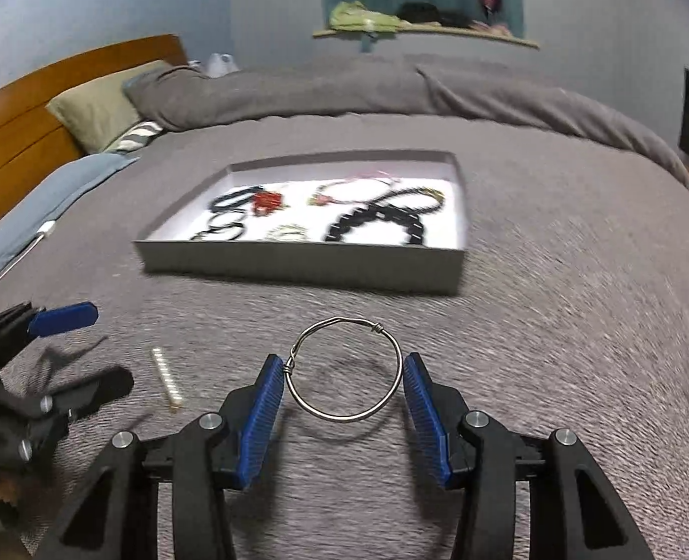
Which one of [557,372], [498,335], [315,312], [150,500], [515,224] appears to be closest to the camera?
[150,500]

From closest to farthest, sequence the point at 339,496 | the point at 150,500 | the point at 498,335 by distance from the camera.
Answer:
the point at 150,500 < the point at 339,496 < the point at 498,335

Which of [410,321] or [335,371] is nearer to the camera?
[335,371]

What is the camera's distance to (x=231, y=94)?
786 millimetres

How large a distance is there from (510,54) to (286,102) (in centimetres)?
186.2

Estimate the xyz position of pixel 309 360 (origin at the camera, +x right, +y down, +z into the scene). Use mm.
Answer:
(-19, 43, 160)

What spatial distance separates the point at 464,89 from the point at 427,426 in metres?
0.72

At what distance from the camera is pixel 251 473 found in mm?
64

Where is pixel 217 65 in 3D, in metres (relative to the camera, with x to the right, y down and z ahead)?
(-0.860, -1.481, 1.600)

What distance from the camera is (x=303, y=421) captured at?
0.13 m

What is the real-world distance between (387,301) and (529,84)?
0.74 m

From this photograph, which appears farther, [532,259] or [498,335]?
[532,259]

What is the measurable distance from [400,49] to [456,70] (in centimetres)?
154.5

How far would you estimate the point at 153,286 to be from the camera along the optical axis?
0.24m

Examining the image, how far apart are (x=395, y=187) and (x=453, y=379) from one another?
232mm

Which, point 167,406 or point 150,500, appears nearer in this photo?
point 150,500

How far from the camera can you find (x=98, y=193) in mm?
540

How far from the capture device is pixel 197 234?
0.30m

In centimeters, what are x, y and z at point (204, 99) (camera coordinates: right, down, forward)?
(-46.6, -61.1, 82.7)

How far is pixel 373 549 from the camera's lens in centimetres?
8.1

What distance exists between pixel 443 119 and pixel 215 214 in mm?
516

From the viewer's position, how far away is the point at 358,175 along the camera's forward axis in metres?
0.34

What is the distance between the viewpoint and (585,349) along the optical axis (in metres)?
0.13
